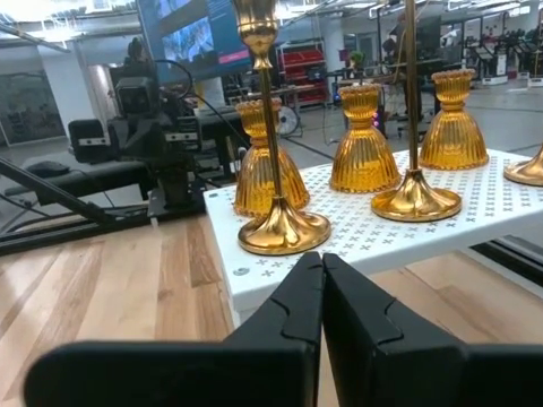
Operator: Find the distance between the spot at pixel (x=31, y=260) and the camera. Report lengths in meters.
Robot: about 0.654 meters
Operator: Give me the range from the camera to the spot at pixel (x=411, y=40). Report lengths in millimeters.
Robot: about 277 millimeters
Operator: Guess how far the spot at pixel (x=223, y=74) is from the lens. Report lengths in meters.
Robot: about 1.083 meters
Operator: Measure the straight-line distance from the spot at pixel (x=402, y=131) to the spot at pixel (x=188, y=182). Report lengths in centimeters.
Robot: about 491.9 centimeters
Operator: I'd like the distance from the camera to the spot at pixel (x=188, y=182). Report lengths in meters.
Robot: about 0.749 meters
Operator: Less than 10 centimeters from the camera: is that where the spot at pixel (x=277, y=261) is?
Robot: no
